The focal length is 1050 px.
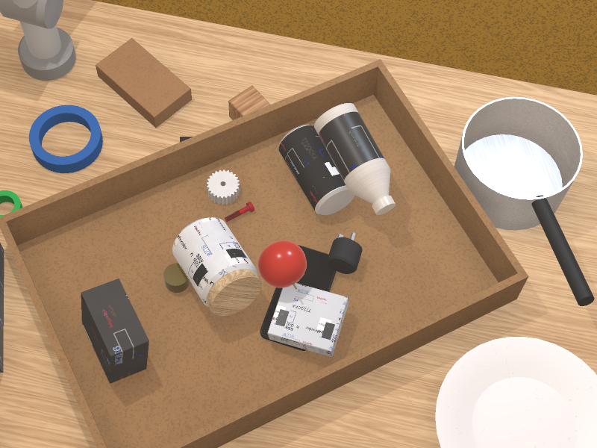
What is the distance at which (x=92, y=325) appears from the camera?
1.36 metres

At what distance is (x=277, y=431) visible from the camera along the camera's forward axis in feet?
4.51

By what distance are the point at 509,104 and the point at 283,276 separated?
17.10 inches

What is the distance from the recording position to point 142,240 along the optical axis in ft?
4.90

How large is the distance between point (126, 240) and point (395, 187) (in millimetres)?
398

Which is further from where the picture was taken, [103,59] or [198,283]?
[103,59]

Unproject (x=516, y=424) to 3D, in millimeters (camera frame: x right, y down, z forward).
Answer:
(286, 263, 1383)

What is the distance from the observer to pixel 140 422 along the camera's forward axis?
4.496 ft

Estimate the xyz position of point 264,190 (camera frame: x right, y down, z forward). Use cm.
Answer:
(-5.0, -4.9, 153.8)

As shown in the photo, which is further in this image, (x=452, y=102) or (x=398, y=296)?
(x=452, y=102)

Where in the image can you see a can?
(314, 170)

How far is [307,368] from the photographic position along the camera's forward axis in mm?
1412

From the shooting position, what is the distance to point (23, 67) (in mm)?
1618

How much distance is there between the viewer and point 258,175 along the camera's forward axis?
1.55 metres

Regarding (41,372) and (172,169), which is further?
(172,169)

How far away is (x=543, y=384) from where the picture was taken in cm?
141.0

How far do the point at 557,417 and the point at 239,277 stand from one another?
460 mm

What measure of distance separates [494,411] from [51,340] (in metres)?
0.58

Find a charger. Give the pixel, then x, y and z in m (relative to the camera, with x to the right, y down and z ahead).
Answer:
(345, 254), at (0.064, 0.042, 1.443)
